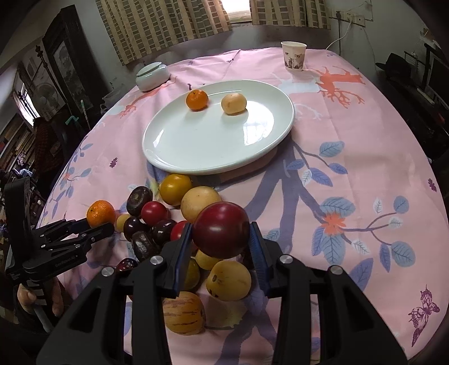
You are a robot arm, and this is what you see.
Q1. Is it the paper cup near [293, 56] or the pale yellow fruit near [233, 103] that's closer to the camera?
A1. The pale yellow fruit.

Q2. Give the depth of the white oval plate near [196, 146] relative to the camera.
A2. 26.3 centimetres.

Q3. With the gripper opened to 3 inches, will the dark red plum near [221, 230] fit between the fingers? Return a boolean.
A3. True

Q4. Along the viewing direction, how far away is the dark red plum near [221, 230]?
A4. 10.2 centimetres.

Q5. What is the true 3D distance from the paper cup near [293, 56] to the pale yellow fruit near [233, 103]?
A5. 27.2 centimetres.

